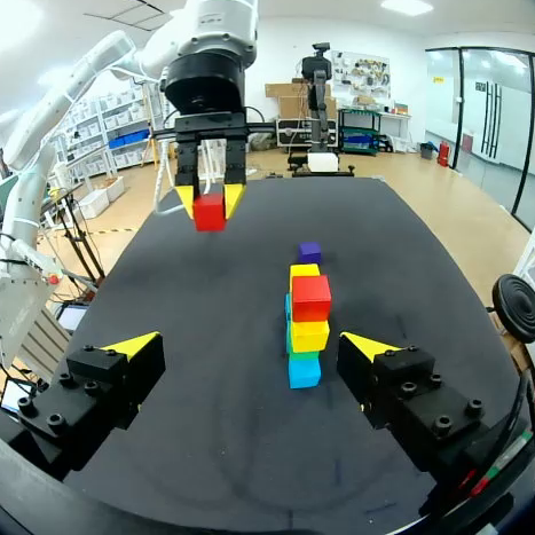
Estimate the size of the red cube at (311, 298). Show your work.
Real size ≈ 3.8 cm
Endpoints: (311, 276), (311, 321)
Apparent size = 321 − 276 = 45 px
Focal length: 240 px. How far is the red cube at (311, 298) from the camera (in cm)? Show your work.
Depth = focal length × real size ÷ apparent size = 240 × 3.8 ÷ 45 = 20.3 cm
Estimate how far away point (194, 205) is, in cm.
23.4
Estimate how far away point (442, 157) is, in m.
3.19
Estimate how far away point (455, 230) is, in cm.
169.1
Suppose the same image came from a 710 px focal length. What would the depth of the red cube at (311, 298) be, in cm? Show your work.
Depth = focal length × real size ÷ apparent size = 710 × 3.8 ÷ 45 = 60.0 cm
